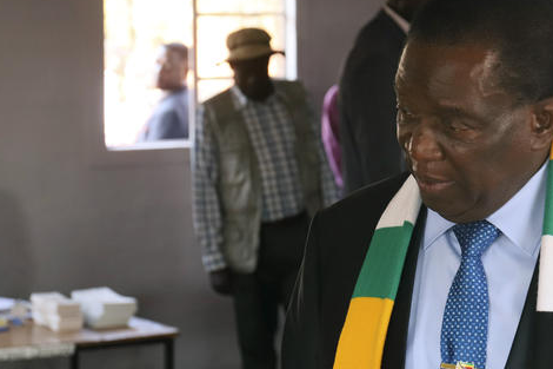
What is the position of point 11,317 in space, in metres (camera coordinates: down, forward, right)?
(0.60, 4.99, -1.19)

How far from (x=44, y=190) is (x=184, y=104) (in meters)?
0.97

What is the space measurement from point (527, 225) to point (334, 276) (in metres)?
0.29

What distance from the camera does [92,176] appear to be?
6073 mm

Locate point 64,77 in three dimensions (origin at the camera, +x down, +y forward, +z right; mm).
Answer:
(-577, 5956, -1145)

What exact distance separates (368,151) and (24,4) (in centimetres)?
276

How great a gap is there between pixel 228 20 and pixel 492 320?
16.8ft

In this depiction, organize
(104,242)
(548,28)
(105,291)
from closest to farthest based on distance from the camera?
(548,28) → (105,291) → (104,242)

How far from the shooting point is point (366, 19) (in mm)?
6648

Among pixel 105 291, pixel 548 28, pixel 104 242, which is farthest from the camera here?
pixel 104 242

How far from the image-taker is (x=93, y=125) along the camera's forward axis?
6037 millimetres

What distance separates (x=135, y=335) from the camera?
15.3 ft

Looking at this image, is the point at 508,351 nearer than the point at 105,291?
Yes

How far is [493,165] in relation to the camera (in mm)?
1454

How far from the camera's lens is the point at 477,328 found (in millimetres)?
1462

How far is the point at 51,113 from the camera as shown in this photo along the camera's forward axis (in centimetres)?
595

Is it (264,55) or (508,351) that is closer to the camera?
(508,351)

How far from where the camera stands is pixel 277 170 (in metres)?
5.39

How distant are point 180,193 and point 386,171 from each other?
8.74 ft

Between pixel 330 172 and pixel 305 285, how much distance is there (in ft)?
12.8

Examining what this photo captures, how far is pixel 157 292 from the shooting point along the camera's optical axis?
629 cm

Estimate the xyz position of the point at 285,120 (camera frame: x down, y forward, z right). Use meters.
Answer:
(-0.32, 5.50, 0.04)

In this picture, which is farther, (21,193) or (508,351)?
(21,193)
